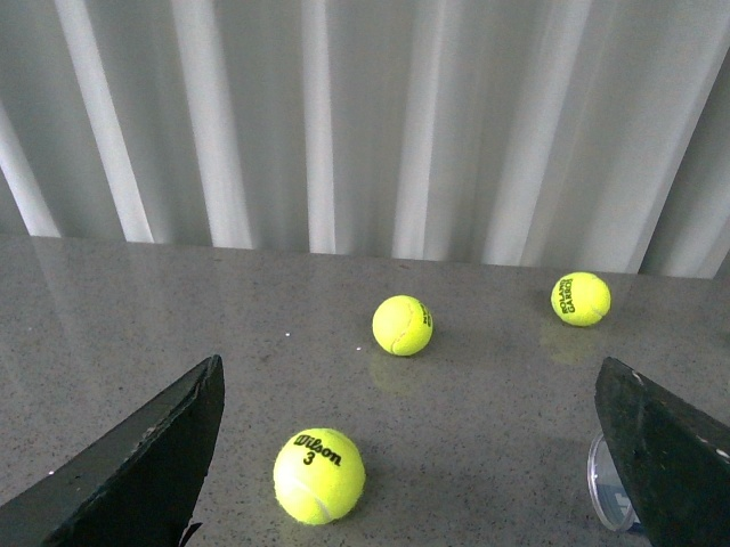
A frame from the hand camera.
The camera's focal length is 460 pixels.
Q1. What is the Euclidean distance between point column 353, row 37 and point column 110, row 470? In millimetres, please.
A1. 598

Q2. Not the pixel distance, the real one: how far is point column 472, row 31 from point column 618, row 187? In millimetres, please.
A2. 310

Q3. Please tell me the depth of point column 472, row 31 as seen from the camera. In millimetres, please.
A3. 550

